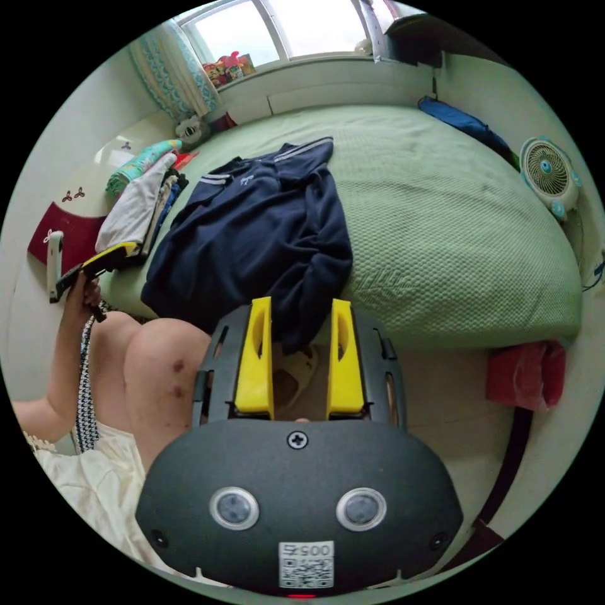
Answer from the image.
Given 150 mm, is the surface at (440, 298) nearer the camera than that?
No.
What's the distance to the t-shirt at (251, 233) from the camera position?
Roughly 272 mm from the viewpoint.
